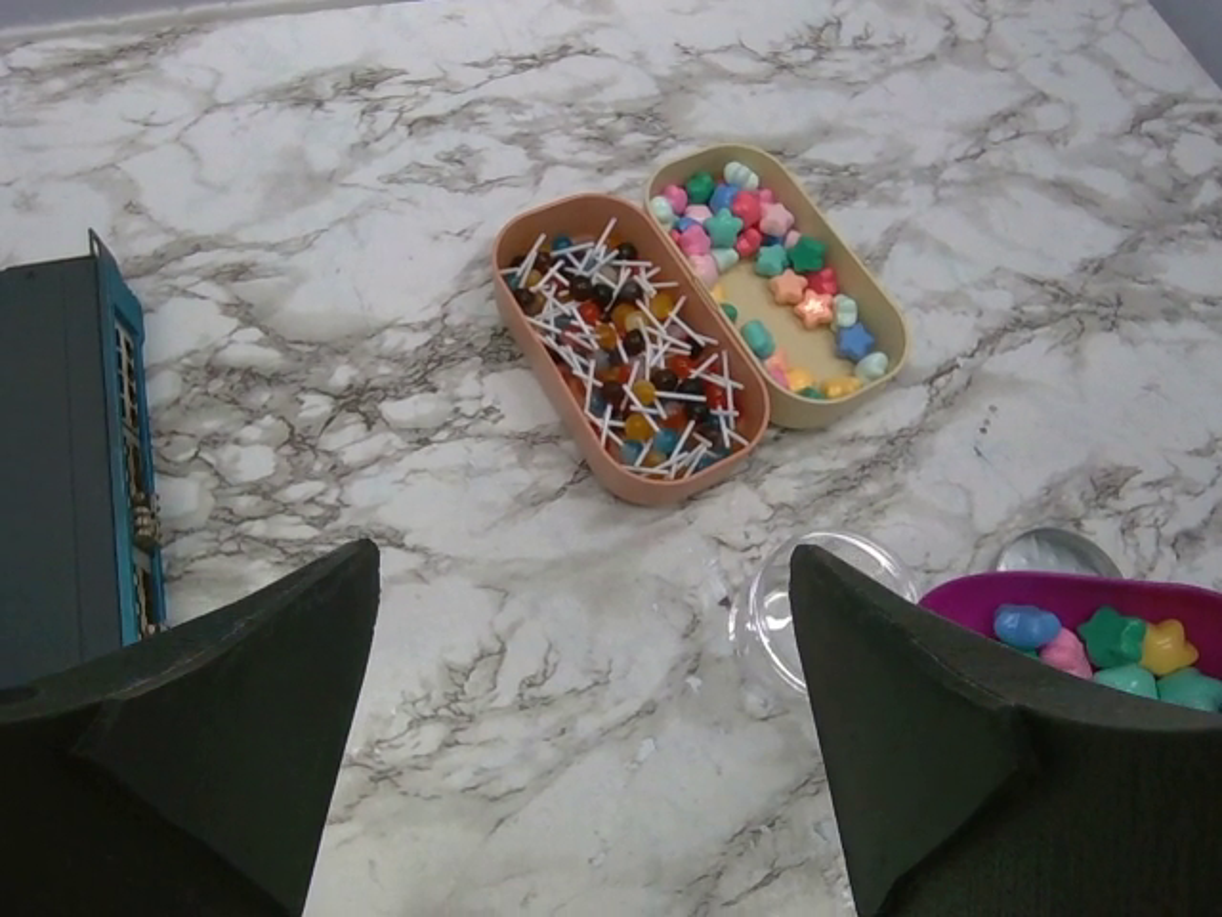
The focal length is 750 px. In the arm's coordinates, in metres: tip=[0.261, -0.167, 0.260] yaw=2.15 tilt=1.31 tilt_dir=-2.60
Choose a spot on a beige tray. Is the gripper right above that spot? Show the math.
Beige tray: pixel (896, 335)
Going straight down, the gripper lands at: (539, 716)
Offset right in the picture ≈ 0.203 m
Offset up in the picture ≈ 0.215 m
Picture right, in the arm's axes = (cos(yaw), sin(yaw)) = (cos(2.15), sin(2.15)) = (-0.547, 0.837)
Picture up, in the arm's axes = (-sin(yaw), cos(yaw)) = (-0.837, -0.547)
Move = offset right × picture right + offset up × picture up = 0.203 × (-0.547, 0.837) + 0.215 × (-0.837, -0.547) = (-0.291, 0.052) m
New position = tip + move = (0.261, -0.167) + (-0.291, 0.052) = (-0.030, -0.115) m
Length of the move = √((-0.291)² + 0.052²) = 0.296 m
Lined up (within 0.02 m)? 0.296 ≥ 0.02, so no
